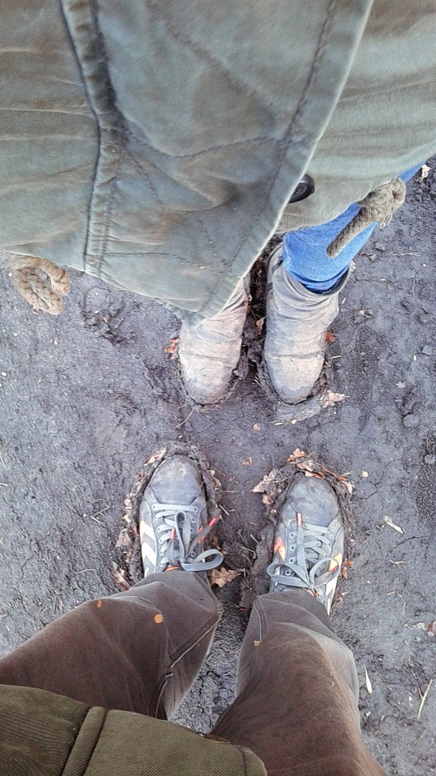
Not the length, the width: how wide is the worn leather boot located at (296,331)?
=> About 8.8 cm across.
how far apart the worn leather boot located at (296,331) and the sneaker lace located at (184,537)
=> My estimate is 38.1 cm.
